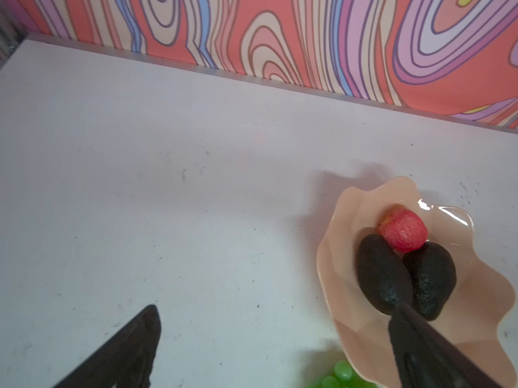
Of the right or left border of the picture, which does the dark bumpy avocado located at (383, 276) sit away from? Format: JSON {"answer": "left"}
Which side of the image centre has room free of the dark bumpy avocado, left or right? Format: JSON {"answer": "left"}
